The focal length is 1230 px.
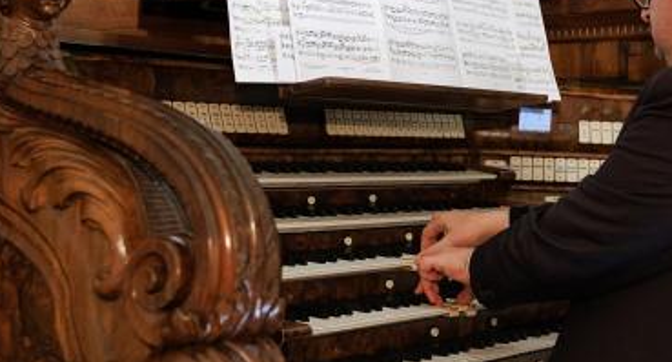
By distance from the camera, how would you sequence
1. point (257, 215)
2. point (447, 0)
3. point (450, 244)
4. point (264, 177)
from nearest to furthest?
1. point (257, 215)
2. point (450, 244)
3. point (264, 177)
4. point (447, 0)

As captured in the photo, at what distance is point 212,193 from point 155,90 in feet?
4.46

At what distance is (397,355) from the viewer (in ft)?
8.67

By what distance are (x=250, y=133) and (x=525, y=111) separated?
39.6 inches

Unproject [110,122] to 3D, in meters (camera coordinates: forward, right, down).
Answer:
(1.59, -0.29, -0.07)

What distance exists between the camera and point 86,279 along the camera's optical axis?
1602 mm

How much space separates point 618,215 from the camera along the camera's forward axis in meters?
1.92

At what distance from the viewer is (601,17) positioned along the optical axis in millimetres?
4085

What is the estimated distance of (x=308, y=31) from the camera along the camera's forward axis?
110 inches

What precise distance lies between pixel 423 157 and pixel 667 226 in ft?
5.10

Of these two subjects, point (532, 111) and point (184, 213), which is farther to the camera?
point (532, 111)

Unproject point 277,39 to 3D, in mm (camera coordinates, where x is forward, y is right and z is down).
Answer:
(2732, -128, -314)

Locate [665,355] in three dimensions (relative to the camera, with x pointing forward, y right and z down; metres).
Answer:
(1.91, 0.52, 0.27)

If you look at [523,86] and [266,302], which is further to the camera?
[523,86]

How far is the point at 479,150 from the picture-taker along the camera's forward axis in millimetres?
3541

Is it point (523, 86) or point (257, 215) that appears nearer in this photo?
point (257, 215)

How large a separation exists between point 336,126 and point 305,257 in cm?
51

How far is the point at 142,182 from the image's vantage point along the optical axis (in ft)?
5.17

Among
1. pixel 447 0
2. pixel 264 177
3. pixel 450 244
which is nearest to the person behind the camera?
pixel 450 244

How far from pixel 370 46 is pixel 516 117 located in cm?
79

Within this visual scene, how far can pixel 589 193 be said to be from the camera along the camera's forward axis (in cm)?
198

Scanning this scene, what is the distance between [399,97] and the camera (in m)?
3.10

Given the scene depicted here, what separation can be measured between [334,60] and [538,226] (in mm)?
906
